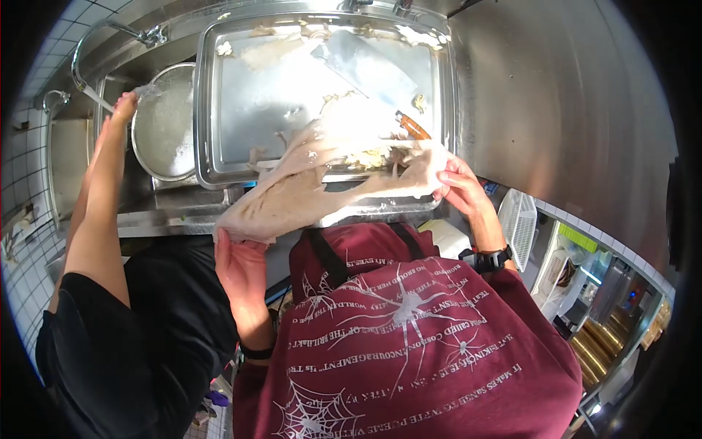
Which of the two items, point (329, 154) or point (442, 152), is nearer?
point (442, 152)

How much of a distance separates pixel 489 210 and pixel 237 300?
442mm

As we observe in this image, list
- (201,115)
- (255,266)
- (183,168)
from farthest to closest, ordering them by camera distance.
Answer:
(183,168)
(201,115)
(255,266)

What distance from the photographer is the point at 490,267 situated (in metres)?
0.34

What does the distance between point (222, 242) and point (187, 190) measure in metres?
0.62

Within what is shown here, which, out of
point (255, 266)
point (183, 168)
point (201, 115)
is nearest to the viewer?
point (255, 266)

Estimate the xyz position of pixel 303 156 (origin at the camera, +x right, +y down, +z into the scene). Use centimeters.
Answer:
(-7.5, -11.7, 43.9)

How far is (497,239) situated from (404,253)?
7.19 inches

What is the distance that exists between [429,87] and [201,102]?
1.693 ft

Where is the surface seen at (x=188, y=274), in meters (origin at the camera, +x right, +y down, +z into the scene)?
(-0.296, 0.116, 0.352)

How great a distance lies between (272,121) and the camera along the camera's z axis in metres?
0.42

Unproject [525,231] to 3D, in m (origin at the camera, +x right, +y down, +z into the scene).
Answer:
(1.231, 0.115, 1.125)

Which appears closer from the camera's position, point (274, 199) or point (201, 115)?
point (274, 199)

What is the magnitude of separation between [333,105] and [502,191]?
1221mm

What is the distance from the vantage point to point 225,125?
1.334 ft

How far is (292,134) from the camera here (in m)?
0.43

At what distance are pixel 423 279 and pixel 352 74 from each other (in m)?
0.42

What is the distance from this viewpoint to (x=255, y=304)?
0.30 meters

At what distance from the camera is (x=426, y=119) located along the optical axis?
1.542 feet

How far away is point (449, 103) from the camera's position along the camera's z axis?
447mm

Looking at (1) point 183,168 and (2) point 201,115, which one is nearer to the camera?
(2) point 201,115

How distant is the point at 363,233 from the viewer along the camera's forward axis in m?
0.43

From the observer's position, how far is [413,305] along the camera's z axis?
0.812 ft
